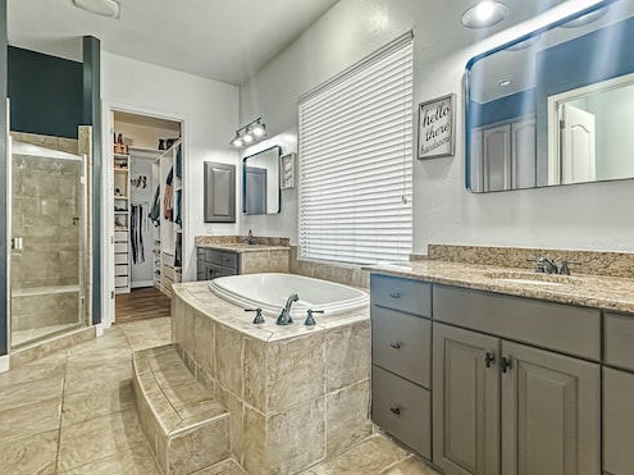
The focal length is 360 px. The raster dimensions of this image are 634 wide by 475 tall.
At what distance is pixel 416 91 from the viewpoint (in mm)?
2204

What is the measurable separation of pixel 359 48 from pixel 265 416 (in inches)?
101

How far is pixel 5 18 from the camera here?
2.92 m

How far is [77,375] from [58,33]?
3171 mm

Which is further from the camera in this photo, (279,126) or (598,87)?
(279,126)

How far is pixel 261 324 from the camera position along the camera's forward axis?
178 centimetres

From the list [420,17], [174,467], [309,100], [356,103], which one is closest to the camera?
[174,467]

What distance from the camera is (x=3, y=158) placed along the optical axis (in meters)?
2.83

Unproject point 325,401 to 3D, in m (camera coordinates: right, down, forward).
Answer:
(0.05, 0.75, 1.68)

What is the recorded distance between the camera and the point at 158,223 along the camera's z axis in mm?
6614

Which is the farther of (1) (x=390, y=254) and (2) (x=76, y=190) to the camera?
(2) (x=76, y=190)

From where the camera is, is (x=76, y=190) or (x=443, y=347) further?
(x=76, y=190)

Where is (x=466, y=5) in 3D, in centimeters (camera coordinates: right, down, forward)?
(84, -130, 189)

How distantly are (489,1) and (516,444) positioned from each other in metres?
1.83

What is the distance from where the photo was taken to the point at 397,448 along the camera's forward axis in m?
1.75

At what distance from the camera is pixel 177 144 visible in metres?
4.87

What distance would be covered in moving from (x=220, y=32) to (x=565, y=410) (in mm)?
3877

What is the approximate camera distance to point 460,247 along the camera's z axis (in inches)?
76.4

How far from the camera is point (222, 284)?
9.32 ft

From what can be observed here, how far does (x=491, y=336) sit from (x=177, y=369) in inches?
72.1

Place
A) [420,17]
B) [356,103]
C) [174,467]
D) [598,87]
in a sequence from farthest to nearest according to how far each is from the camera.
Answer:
[356,103] → [420,17] → [174,467] → [598,87]

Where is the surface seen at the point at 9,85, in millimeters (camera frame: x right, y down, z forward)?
(-3066, -1547, 3893)

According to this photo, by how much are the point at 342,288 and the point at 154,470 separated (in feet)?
4.79
